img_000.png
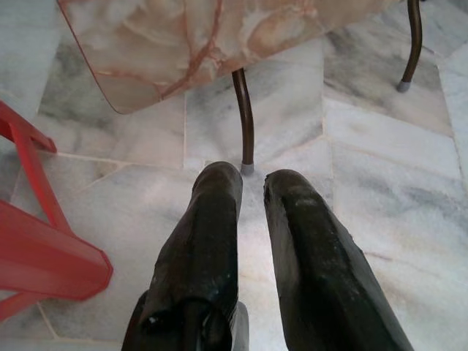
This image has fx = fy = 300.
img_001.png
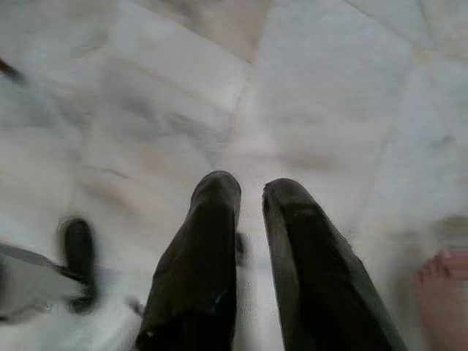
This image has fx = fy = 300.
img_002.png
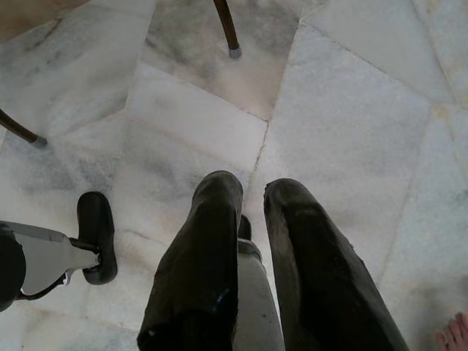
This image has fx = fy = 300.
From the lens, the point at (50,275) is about 421 millimeters away.
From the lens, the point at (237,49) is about 636 millimeters away.
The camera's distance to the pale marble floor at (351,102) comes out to 652 millimeters.
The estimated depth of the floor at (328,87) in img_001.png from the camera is 646 millimeters.
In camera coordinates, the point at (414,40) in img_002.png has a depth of 656 millimeters.
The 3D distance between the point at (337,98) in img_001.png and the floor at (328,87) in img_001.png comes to 32 millimeters.
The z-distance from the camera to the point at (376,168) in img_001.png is 654 millimeters.
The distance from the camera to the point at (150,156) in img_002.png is 656 millimeters.
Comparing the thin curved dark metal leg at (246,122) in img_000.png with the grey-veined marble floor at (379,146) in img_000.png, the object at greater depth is the grey-veined marble floor.
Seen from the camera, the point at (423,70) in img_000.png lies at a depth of 815 millimeters.
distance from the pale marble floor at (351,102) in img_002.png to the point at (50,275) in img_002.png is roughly 648 millimeters
